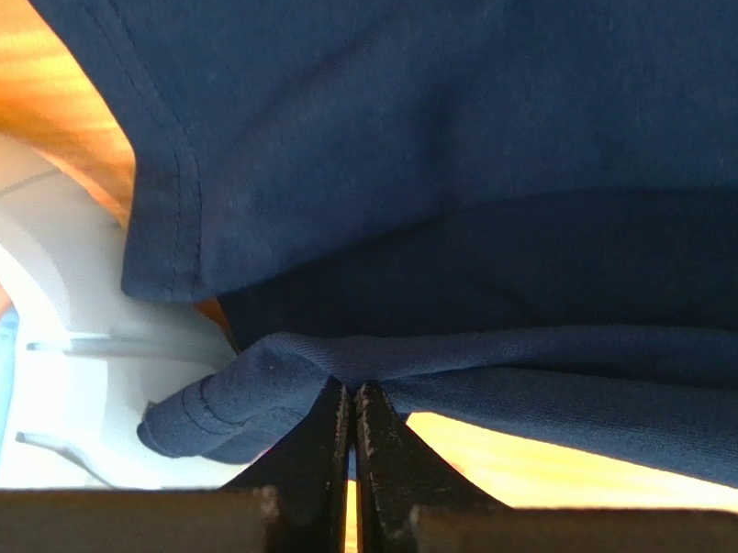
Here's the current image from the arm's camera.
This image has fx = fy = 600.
**Question:** what depth is the surface at 229,196 at
In centimetres, please. Just the number.
**Answer:** 16.2

**Question:** Estimate the camera's range to the surface at 144,229. In centimetres, please. Just the number.
**Answer:** 17.8

**Question:** If you measured from the camera, would the surface at 381,261 or the surface at 462,440 be closer?
**Answer:** surface at 381,261

